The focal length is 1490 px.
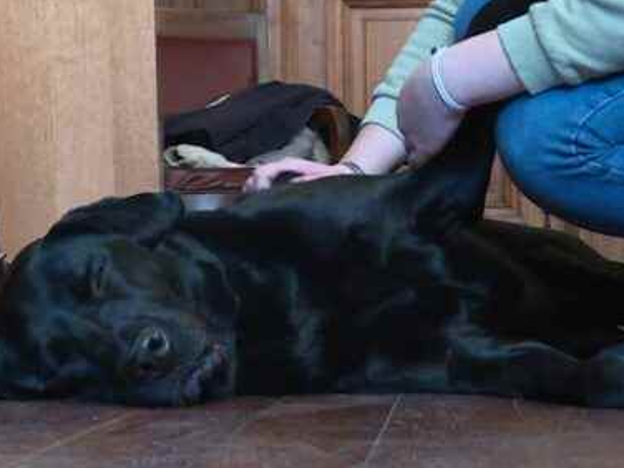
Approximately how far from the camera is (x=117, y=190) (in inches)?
97.3

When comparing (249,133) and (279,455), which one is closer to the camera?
(279,455)

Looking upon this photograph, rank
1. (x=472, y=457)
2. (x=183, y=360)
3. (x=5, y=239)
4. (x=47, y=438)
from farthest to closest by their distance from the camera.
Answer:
(x=5, y=239) → (x=183, y=360) → (x=47, y=438) → (x=472, y=457)

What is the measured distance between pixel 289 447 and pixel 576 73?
0.51 metres

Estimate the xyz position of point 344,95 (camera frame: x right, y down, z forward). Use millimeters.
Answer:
(85, -364, 3899)

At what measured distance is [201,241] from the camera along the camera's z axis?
1665 millimetres

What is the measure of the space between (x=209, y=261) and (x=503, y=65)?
41 cm

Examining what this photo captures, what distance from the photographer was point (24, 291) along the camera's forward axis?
5.22 ft

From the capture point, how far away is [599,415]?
4.32ft

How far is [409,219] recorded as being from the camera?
5.40 feet

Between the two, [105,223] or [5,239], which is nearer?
[105,223]

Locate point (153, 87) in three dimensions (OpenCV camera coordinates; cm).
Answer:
(-26, -24, 249)

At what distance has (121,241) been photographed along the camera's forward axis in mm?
1616

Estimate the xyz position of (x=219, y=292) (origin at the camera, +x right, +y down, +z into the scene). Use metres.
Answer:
(-0.10, 0.06, 1.63)

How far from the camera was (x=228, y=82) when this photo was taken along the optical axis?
3.66 m

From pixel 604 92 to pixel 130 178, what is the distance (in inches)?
46.6

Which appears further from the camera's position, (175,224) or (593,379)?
(175,224)

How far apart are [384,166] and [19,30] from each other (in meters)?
0.88

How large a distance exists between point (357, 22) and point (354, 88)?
0.58ft

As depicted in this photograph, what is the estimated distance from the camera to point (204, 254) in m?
1.65

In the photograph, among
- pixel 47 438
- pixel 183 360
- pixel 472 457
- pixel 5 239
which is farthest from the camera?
pixel 5 239

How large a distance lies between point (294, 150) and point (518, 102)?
5.04 ft

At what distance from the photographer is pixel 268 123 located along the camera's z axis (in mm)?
3035
